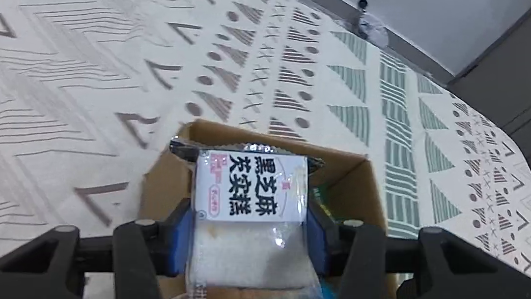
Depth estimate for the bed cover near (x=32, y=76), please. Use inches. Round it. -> 12 inches
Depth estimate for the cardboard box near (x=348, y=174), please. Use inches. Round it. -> 12 inches
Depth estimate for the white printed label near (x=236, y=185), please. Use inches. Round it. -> 5 inches
